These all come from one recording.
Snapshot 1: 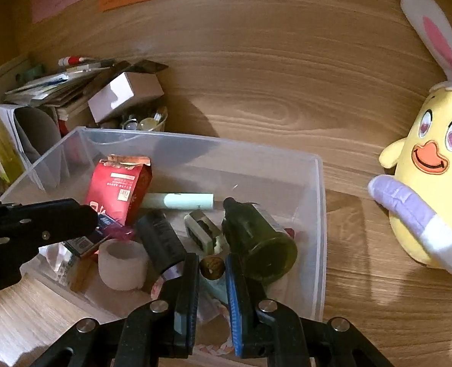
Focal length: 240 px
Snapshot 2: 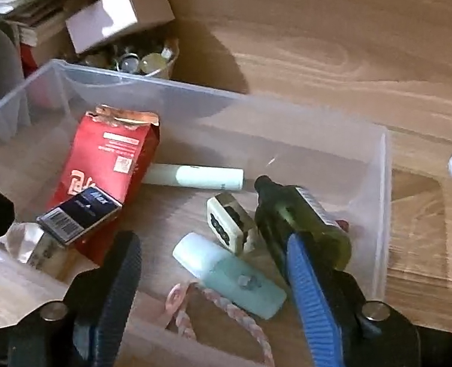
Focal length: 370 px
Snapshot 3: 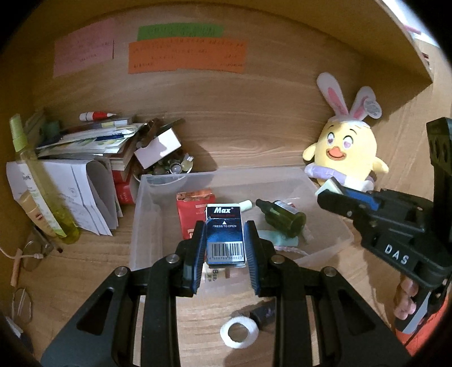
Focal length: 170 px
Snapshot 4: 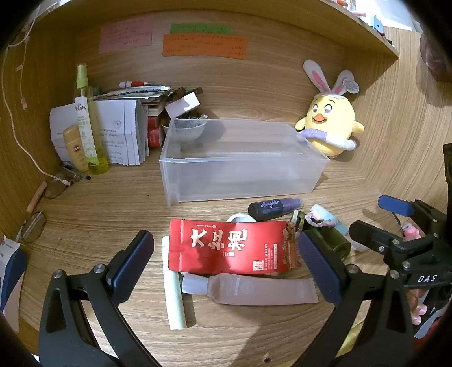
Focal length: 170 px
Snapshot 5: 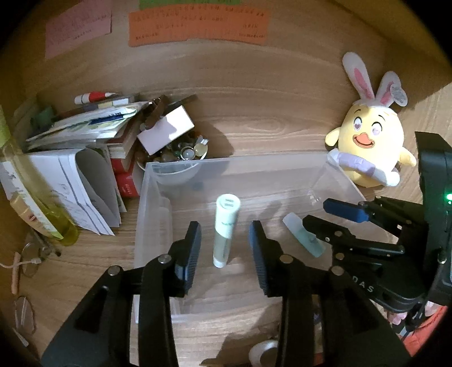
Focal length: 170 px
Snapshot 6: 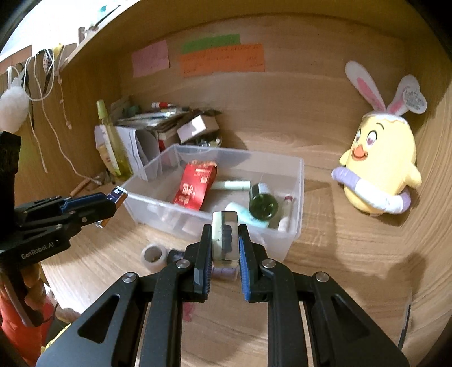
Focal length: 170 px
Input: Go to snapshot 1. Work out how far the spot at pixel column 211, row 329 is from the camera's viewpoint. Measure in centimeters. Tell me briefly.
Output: 14.3 centimetres, roughly.
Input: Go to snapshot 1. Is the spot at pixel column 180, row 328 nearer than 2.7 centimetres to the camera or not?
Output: No.
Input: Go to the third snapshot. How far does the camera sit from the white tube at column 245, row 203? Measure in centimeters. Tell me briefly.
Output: Around 28.9 centimetres.
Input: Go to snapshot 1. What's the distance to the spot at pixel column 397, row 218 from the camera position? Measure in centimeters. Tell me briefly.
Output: Roughly 16.8 centimetres.
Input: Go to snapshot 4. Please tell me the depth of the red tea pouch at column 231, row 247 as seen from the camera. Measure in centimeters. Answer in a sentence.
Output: It's roughly 16.6 centimetres from the lens.
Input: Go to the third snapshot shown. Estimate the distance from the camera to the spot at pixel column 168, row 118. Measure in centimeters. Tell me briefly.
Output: Around 29.8 centimetres.
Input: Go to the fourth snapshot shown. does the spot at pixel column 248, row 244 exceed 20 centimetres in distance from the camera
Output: No.
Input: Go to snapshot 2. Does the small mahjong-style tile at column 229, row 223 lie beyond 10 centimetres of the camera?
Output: Yes.
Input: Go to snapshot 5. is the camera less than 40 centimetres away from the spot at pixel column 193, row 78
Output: Yes.
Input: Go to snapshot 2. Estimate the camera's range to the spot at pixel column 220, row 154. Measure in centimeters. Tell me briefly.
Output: Roughly 27.4 centimetres from the viewpoint.
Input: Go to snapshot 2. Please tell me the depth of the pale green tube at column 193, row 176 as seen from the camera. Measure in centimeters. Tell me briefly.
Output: Estimated at 26.4 centimetres.
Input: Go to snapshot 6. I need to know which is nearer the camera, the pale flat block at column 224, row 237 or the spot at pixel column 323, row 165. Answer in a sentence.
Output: The pale flat block at column 224, row 237 sits closer.
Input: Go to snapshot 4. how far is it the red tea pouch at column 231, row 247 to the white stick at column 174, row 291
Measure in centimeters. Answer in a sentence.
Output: It comes to 7.3 centimetres.
